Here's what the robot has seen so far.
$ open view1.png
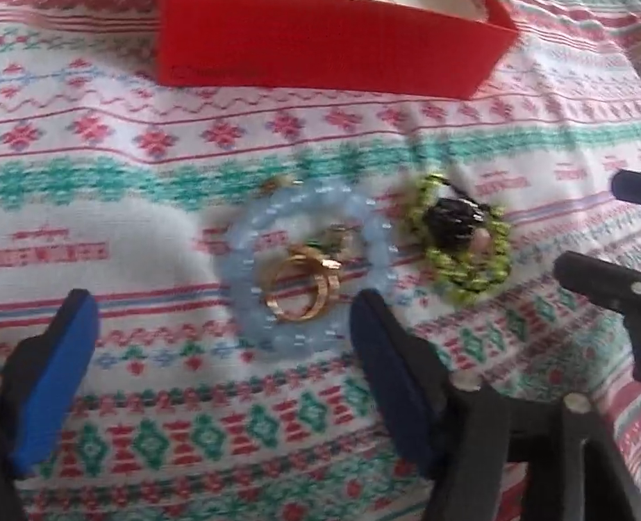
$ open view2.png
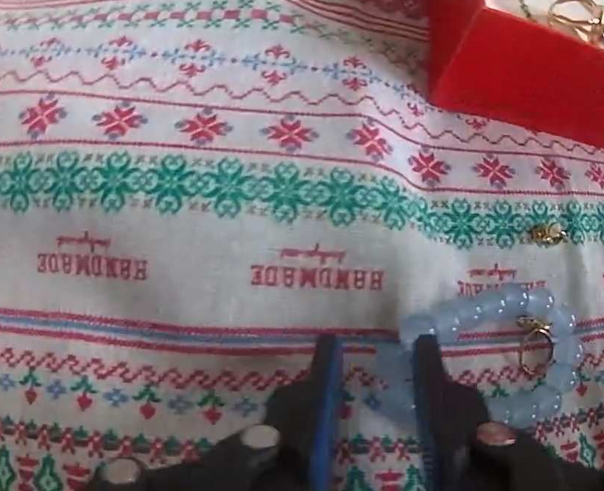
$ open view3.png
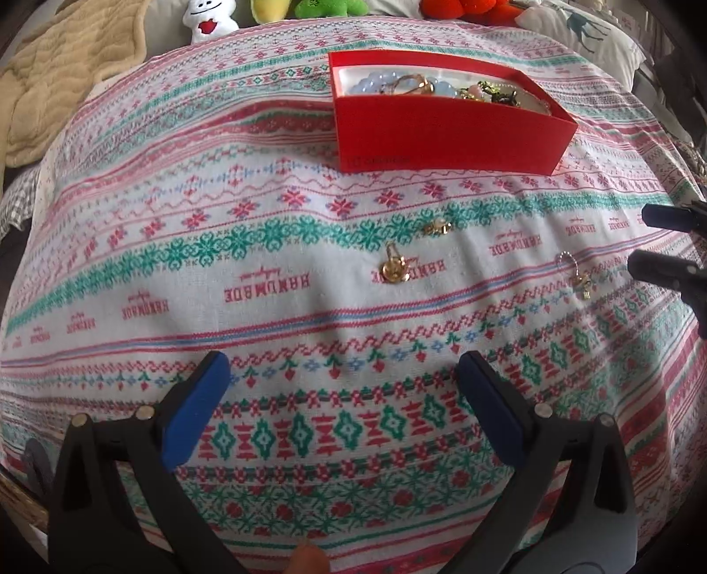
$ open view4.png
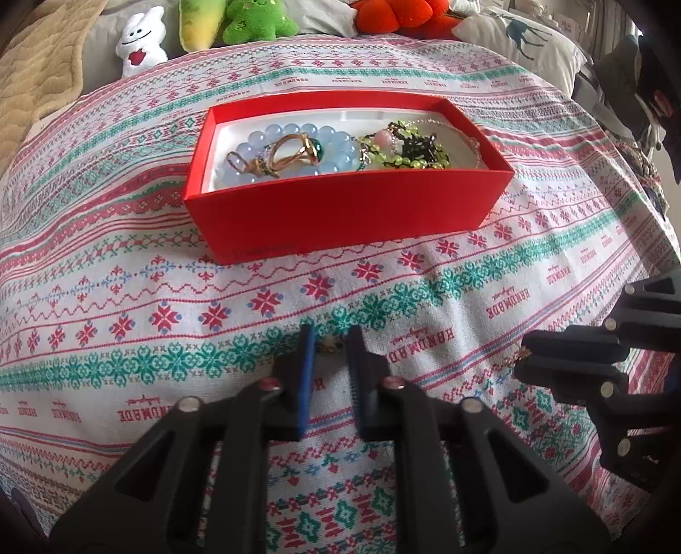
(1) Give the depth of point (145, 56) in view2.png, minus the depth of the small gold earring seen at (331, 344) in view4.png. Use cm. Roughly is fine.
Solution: 3 cm
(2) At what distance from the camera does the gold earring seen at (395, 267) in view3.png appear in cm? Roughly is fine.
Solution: About 13 cm
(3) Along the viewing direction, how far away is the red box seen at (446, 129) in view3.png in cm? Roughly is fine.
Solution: About 14 cm
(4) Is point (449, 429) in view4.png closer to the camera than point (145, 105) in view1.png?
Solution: Yes
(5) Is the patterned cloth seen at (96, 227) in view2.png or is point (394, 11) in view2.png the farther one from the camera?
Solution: Point (394, 11) in view2.png
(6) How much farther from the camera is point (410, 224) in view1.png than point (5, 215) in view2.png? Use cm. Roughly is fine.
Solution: 5 cm
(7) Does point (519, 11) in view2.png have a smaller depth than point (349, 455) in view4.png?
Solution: No
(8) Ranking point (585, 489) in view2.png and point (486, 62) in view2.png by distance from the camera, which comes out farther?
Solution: Point (486, 62) in view2.png
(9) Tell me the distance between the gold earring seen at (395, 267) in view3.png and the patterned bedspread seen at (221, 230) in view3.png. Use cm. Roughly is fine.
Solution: About 9 cm
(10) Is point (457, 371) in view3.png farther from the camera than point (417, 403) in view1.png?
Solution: Yes
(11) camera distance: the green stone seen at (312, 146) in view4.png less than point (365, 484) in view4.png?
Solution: No
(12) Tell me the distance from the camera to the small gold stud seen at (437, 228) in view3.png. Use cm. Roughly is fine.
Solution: About 14 cm
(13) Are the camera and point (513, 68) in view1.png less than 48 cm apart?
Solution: Yes
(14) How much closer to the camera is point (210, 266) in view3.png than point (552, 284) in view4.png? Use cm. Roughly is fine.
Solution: 2 cm
